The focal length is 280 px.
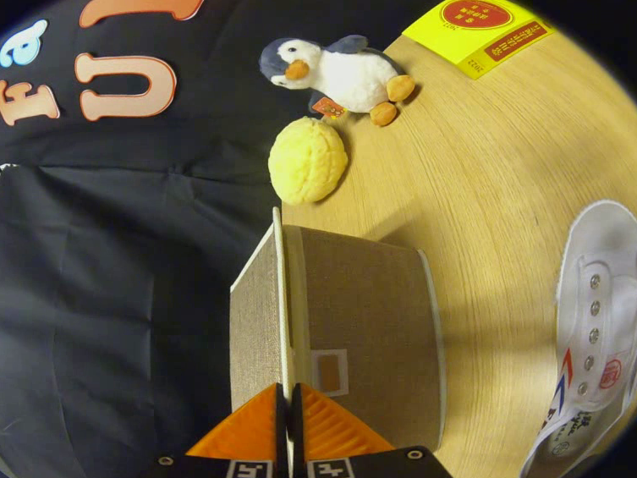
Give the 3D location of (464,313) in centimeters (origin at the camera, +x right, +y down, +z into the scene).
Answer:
(14.5, 7.7, 23.7)

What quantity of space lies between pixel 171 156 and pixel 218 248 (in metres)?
0.448

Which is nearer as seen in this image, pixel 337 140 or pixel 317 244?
pixel 317 244

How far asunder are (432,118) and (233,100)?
57.5cm

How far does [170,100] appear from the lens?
0.609 meters

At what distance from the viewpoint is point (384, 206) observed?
37.4 centimetres

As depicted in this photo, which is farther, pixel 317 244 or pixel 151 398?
pixel 151 398

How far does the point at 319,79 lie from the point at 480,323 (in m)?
0.400

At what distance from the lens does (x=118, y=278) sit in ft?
2.501

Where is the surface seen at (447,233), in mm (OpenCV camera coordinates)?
(139, -10, 278)

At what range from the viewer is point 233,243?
1.001 metres

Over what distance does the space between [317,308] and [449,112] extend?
0.311 meters

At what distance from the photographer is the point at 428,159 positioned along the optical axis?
0.316m

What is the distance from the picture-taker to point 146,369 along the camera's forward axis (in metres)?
0.688

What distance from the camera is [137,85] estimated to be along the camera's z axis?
509 millimetres

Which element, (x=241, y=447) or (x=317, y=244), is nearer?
(x=241, y=447)

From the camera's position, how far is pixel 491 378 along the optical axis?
185mm

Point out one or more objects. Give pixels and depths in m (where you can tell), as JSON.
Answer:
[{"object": "plush penguin", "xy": [339, 70], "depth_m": 0.321}, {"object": "round yellow bumpy toy", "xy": [309, 160], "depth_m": 0.414}, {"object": "flat yellow packet", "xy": [480, 30]}, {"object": "beige fabric storage box", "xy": [365, 319], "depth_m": 0.195}, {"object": "wooden table", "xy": [496, 176], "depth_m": 0.232}, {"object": "white canvas shoe", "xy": [597, 337]}]
